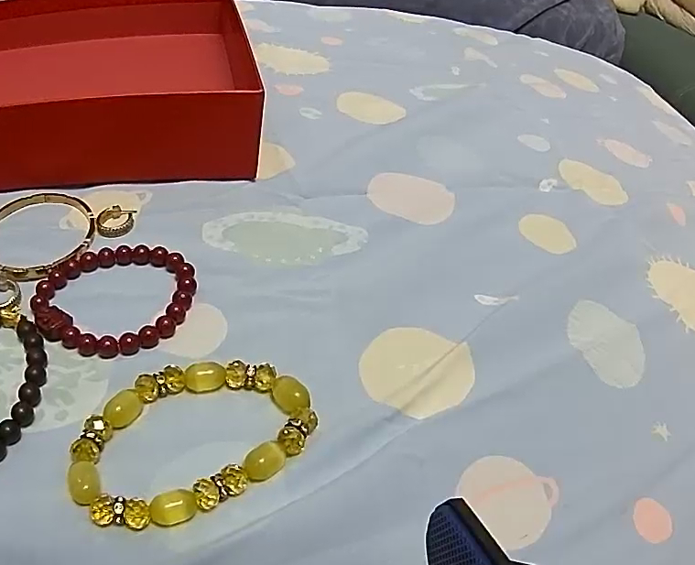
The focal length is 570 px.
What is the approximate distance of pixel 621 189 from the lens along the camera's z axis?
0.372m

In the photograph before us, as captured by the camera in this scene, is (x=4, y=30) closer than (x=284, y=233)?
No

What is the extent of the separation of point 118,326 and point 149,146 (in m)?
0.101

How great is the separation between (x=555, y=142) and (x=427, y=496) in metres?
0.314

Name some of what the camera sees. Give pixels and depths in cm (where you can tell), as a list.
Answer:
- dark red bead bracelet [177,304]
- empty red box [49,142]: 24.3 cm
- thin gold bangle [4,252]
- yellow-green stone bracelet [269,456]
- black bead bracelet [22,414]

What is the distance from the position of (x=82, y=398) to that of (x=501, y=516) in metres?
0.149

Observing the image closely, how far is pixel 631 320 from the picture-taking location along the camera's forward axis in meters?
0.265

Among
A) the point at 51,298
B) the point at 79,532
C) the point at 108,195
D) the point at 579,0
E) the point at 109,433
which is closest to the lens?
the point at 79,532

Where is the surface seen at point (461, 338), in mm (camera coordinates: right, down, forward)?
(48, 22, 232)

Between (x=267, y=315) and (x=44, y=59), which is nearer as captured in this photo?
(x=267, y=315)

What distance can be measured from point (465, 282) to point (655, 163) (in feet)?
0.964

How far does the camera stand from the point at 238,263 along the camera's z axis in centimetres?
24.1

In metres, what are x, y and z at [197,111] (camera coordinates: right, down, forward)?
(-0.067, -0.082, 0.254)

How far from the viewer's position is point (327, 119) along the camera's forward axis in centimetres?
35.5

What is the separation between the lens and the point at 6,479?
148 millimetres

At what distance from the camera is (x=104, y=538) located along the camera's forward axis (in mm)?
142

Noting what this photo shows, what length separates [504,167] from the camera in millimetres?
352

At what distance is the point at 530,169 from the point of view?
14.02 inches
